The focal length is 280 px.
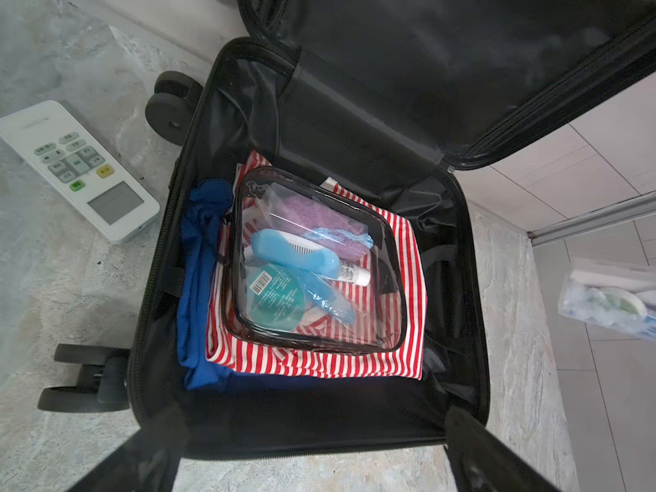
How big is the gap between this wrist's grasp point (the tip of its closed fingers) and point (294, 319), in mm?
147

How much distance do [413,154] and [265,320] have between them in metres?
0.281

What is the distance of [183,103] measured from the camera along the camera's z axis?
0.885 ft

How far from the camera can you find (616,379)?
0.598 m

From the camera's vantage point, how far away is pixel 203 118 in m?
0.223

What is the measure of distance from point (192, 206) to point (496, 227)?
652 millimetres

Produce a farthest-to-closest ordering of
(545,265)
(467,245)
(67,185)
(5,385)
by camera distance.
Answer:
(545,265)
(467,245)
(67,185)
(5,385)

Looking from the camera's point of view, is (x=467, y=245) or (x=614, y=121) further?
(x=614, y=121)

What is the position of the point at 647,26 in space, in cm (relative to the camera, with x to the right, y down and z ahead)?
(28.7, -18.4, 26.9)

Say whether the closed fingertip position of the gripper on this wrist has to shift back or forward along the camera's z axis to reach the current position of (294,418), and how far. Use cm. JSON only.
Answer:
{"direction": "forward", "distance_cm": 12.2}

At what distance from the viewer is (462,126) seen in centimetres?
36.7

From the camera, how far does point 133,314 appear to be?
0.245 metres

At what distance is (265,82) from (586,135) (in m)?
0.549

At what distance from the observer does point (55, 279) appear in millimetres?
223

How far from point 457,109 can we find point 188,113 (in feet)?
1.001

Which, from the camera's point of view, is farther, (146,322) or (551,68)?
(551,68)

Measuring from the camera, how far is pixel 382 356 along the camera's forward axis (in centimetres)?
29.5

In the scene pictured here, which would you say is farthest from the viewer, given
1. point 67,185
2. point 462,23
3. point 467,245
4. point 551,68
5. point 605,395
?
point 605,395

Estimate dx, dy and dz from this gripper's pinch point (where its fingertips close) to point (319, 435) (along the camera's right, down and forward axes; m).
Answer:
(-0.002, 0.078, 0.109)

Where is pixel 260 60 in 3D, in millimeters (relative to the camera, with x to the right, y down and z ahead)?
(-66, -167, 270)

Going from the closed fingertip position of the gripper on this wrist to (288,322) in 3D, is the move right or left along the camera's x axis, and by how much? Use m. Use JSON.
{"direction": "left", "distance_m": 0.030}

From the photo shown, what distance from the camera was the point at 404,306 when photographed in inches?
11.47

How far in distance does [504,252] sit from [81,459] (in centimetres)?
74.0

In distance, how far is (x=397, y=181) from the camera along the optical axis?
0.417 metres

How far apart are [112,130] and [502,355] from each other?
673 mm

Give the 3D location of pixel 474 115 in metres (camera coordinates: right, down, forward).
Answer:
(0.179, -0.150, 0.353)

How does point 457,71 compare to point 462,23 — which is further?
point 457,71
